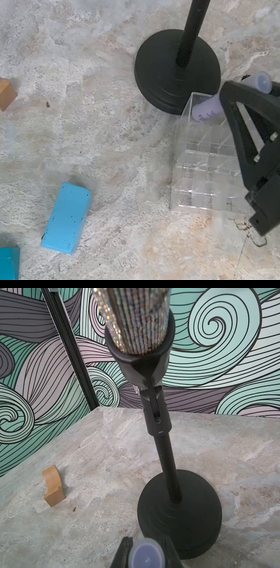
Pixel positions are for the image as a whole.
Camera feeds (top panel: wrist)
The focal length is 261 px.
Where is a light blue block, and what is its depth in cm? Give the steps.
Pixel: (66, 218)
Endpoints: (52, 213), (84, 224)
Span in pixels = √((84 - 52)² + (224 - 213)²) = 34 px
Physical span ≈ 3.1 cm
Distance from the camera = focal length × physical span / span in pixels = 261 × 3.1 / 34 = 23.8 cm
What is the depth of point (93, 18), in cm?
34.7
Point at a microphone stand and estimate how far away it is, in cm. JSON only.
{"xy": [176, 67], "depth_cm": 32.0}
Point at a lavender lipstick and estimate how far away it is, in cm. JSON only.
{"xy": [207, 110], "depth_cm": 23.7}
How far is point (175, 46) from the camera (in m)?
0.328
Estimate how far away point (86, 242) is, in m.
0.265
